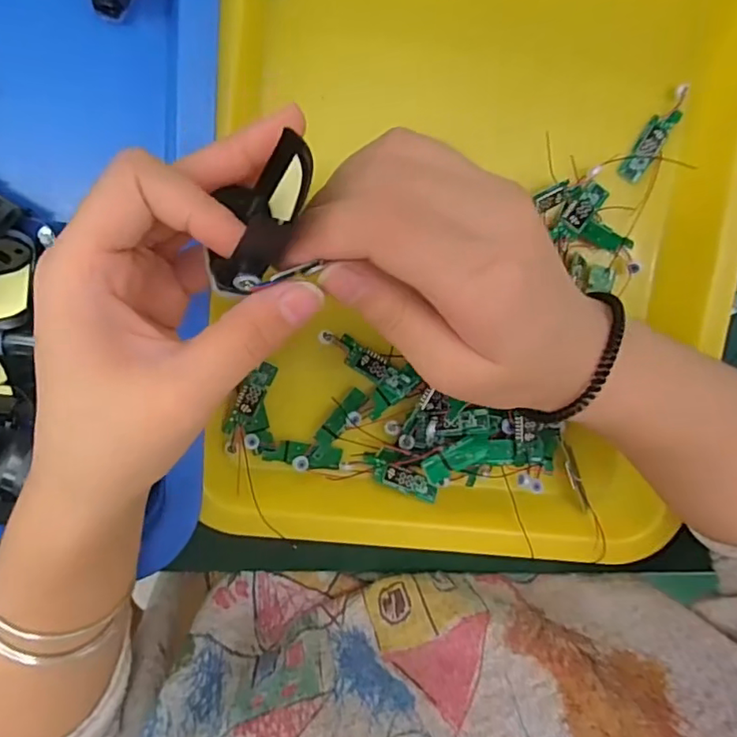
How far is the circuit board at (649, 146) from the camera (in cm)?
28.8
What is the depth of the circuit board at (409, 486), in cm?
29.6
